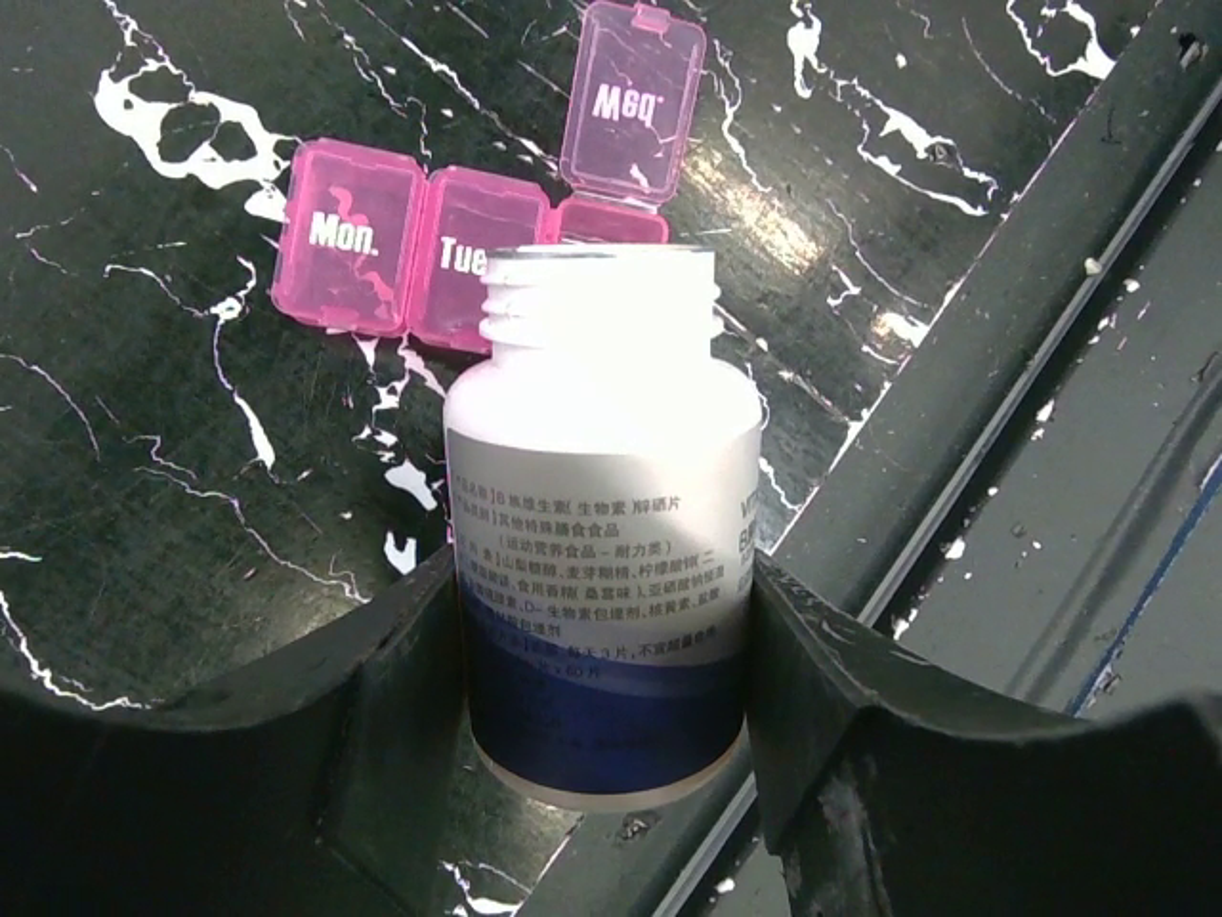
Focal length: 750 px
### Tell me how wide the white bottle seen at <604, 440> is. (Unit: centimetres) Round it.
About 5 cm across.

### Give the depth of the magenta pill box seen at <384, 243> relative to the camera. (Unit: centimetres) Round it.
16 cm.

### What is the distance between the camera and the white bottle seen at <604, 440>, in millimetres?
That's 98 mm.

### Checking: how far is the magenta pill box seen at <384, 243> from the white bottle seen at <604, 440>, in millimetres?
My estimate is 93 mm.

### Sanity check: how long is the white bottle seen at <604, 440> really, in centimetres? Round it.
8 cm.

